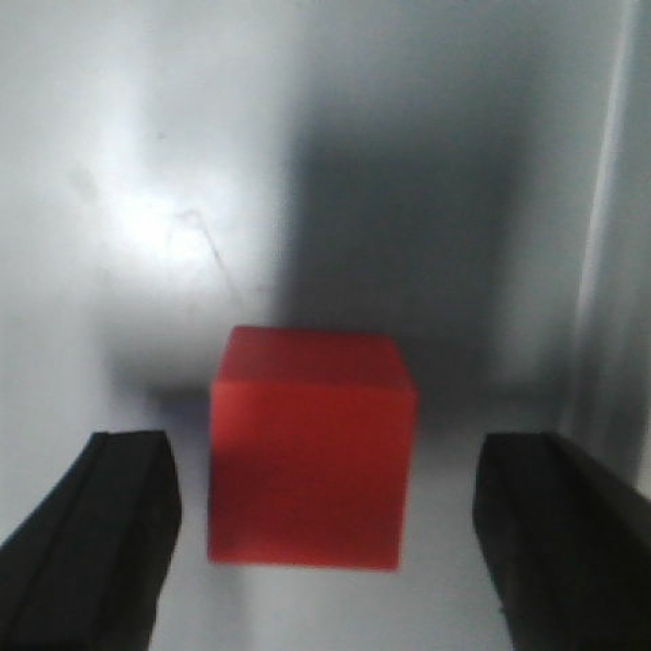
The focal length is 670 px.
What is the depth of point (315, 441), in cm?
11.6
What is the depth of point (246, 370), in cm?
12.0
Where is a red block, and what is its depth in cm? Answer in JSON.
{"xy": [312, 407], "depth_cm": 11.5}
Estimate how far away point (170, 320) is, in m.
0.15
